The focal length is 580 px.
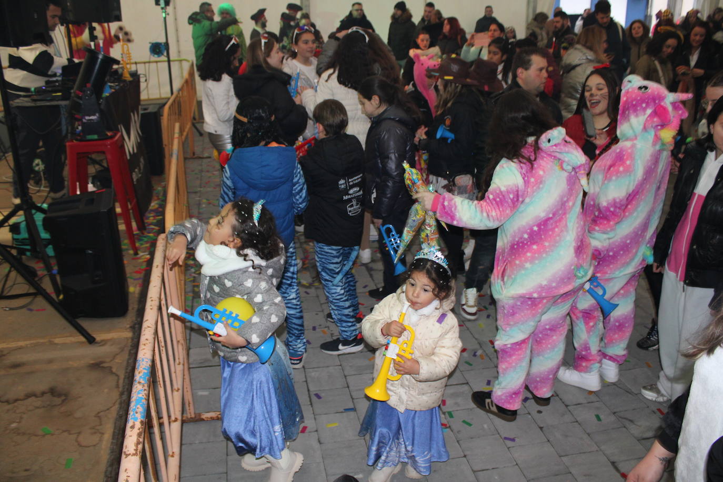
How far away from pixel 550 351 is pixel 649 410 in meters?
0.86

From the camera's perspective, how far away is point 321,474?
3.36m

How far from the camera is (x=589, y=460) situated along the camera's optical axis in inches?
136

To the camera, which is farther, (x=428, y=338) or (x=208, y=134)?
(x=208, y=134)

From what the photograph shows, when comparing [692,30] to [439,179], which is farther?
[692,30]

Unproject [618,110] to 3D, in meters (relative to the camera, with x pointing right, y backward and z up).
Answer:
(1.71, -3.86, 0.87)

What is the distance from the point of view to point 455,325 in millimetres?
3000

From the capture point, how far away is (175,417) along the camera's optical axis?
3225 mm

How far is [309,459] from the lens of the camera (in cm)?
347

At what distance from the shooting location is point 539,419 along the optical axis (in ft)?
12.5

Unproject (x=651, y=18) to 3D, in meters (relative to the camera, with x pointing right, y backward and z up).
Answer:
(9.02, -18.02, 6.94)

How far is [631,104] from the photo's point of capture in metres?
3.57

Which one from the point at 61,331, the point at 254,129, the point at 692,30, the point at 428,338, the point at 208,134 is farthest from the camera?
the point at 692,30

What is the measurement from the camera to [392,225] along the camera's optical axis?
4699 millimetres

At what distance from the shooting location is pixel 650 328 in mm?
4707

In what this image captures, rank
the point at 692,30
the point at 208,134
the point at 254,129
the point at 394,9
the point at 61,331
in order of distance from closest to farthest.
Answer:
the point at 254,129
the point at 61,331
the point at 208,134
the point at 692,30
the point at 394,9

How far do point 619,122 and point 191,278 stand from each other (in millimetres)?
3962

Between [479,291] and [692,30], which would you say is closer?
[479,291]

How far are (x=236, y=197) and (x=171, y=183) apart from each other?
27.0 inches

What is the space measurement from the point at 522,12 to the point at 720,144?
15.2 metres

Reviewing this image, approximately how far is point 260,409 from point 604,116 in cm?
303

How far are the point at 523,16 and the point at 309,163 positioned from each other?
15.0 metres

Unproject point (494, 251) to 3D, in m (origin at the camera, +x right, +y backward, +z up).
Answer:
(1.15, -4.99, -0.09)
